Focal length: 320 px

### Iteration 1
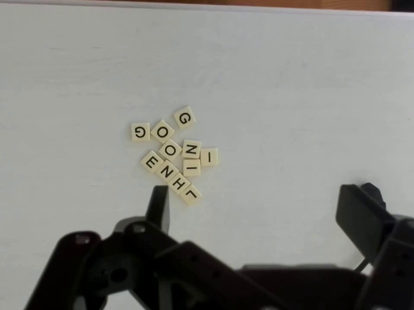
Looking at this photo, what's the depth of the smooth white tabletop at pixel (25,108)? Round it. The range from the camera to the smooth white tabletop at pixel (25,108) is 30 cm.

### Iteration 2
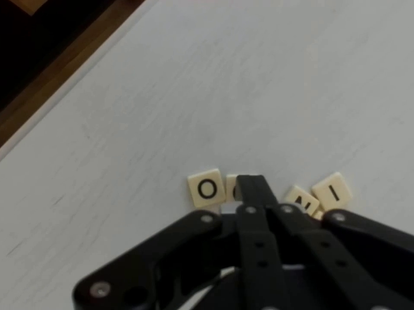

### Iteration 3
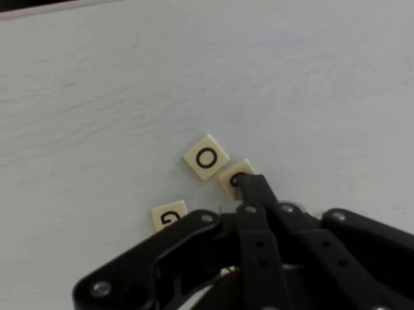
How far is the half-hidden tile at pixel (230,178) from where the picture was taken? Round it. From the viewpoint of this photo, the half-hidden tile at pixel (230,178) is 18 cm away.
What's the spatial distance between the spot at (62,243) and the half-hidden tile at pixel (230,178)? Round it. In the real scene, the spot at (62,243) and the half-hidden tile at pixel (230,178) are separated by 10 cm, point to point.

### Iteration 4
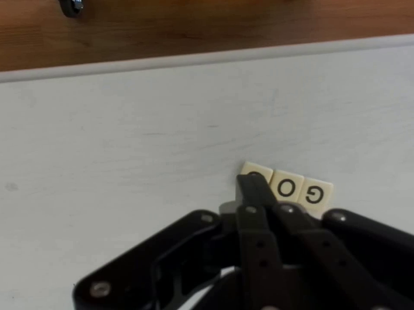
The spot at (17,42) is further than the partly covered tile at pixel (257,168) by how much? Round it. The depth gap between the partly covered tile at pixel (257,168) and the farther spot at (17,42) is 55 cm.
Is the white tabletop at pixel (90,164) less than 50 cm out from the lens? Yes.
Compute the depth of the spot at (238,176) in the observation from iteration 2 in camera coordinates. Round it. The spot at (238,176) in the observation from iteration 2 has a depth from the camera of 17 cm.
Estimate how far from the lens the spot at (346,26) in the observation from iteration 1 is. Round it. The distance between the camera and the spot at (346,26) in the observation from iteration 1 comes out to 33 cm.
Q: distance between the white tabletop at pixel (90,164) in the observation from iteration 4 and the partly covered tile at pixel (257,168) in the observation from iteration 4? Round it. The partly covered tile at pixel (257,168) in the observation from iteration 4 lies at a distance from the white tabletop at pixel (90,164) in the observation from iteration 4 of about 10 cm.
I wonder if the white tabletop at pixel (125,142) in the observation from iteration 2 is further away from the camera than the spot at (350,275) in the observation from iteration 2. Yes.
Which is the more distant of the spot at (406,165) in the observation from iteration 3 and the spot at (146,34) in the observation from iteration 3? Checking the spot at (406,165) in the observation from iteration 3 against the spot at (146,34) in the observation from iteration 3, the farther from the camera turns out to be the spot at (406,165) in the observation from iteration 3.
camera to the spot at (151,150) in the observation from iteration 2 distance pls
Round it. The camera sees the spot at (151,150) in the observation from iteration 2 at a depth of 18 cm.
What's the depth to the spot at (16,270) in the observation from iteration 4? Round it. The spot at (16,270) in the observation from iteration 4 sits 21 cm from the camera.
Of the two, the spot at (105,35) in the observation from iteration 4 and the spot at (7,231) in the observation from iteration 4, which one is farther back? Depth comparison of the spot at (105,35) in the observation from iteration 4 and the spot at (7,231) in the observation from iteration 4: the farther is the spot at (105,35) in the observation from iteration 4.
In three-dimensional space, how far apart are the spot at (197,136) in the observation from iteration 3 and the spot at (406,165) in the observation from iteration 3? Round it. The distance separating the spot at (197,136) in the observation from iteration 3 and the spot at (406,165) in the observation from iteration 3 is roughly 12 cm.
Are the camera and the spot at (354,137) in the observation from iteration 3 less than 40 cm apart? Yes.
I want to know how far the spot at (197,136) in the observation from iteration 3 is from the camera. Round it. The spot at (197,136) in the observation from iteration 3 appears at a camera distance of 17 cm.
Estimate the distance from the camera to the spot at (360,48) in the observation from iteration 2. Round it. The depth of the spot at (360,48) in the observation from iteration 2 is 18 cm.
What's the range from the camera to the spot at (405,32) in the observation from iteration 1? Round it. From the lens, the spot at (405,32) in the observation from iteration 1 is about 34 cm away.
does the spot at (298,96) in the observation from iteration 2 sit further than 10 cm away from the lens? Yes.
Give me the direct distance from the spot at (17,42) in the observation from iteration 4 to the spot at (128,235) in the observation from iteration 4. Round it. Measured point to point, the spot at (17,42) in the observation from iteration 4 and the spot at (128,235) in the observation from iteration 4 are 74 cm apart.
